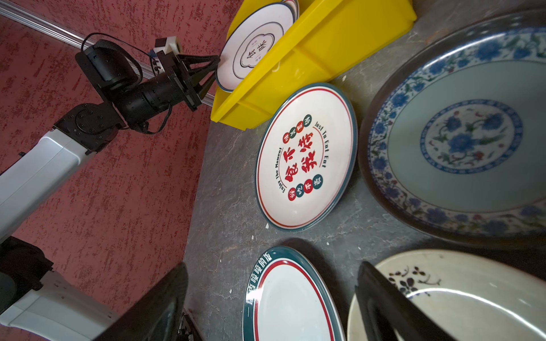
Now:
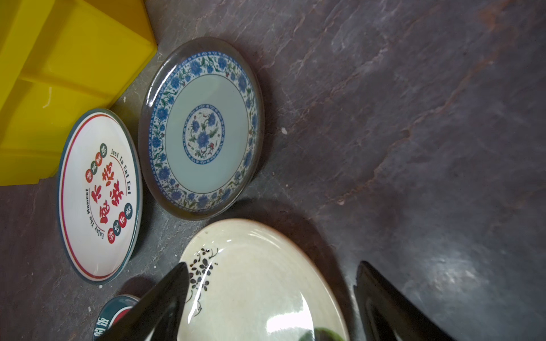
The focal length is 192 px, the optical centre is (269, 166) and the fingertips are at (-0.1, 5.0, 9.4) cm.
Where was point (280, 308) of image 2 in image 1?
out of view
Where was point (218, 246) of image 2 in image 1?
[443, 278]
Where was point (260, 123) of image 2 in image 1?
out of view
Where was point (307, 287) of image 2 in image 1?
out of view
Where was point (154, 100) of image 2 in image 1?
[397, 84]
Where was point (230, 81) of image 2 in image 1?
out of view
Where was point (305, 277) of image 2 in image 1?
out of view
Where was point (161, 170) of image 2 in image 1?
[377, 158]
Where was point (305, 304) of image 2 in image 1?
out of view
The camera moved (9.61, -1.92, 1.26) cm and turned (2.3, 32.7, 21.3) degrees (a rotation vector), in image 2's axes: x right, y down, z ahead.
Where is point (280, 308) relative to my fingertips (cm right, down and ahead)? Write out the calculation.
Same point in image 1: out of view, so can't triangulate
Depth by eye ~ 14.7 cm
Right of the camera ~ 0.8 cm
Down from the camera ~ 10.3 cm
From the fingertips = (right, down, depth) - fingertips = (0.8, 10.3, 14.7) - (-0.1, 5.0, 9.4) = (0.9, 5.3, 5.3) cm
Would closing now pinch that exact spot? no
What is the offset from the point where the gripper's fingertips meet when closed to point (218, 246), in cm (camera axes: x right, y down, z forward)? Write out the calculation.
Same point in image 1: (443, 278)
Lens distortion: small
Corrected for the turn = (443, 278) rotated by (-2.3, -32.7, -21.3) degrees = (324, 220)
Shift in x = 324 - 218 = 106 px
Pixels from centre = 324 - 269 = 55 px
Depth = (focal length * move right - pixels from centre * move ahead) / shift = (192 * 9.61 - 55 * 1.26) / 106 = (1845.12 - 69.3) / 106 = 1775.82 / 106 = 16.8 cm
Right of the camera ~ -4.5 cm
Down from the camera ~ 6.6 cm
From the fingertips = (right, down, depth) - fingertips = (-4.5, 6.6, 16.8) - (-0.1, 5.0, 9.4) = (-4.4, 1.6, 7.4) cm
Would closing now pinch that exact spot? no
